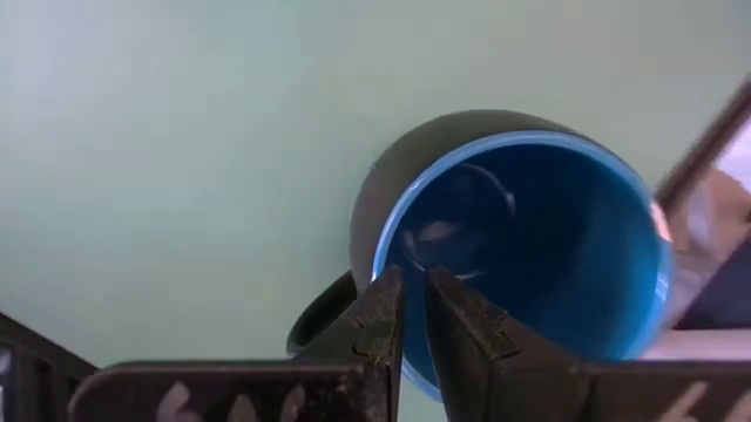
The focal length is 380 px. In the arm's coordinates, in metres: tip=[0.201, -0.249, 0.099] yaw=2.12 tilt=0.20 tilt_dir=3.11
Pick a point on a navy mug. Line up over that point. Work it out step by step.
Navy mug: at (499, 201)
Spot straight below the gripper: (377, 216)
Offset right in the picture ≈ 0.055 m
Offset up in the picture ≈ 0.012 m
Picture right, in the arm's axes = (cos(yaw), sin(yaw)) = (cos(2.12), sin(2.12)) = (-0.522, 0.853)
Picture up, in the arm's axes = (-sin(yaw), cos(yaw)) = (-0.853, -0.522)
Move = offset right × picture right + offset up × picture up = 0.055 × (-0.522, 0.853) + 0.012 × (-0.853, -0.522) = (-0.039, 0.041) m
Target = tip + move = (0.201, -0.249) + (-0.039, 0.041) = (0.162, -0.208) m
Distance to move = √((-0.039)² + 0.041²) = 0.057 m
Already lined up (within 0.02 m)? 0.057 ≥ 0.02, so no
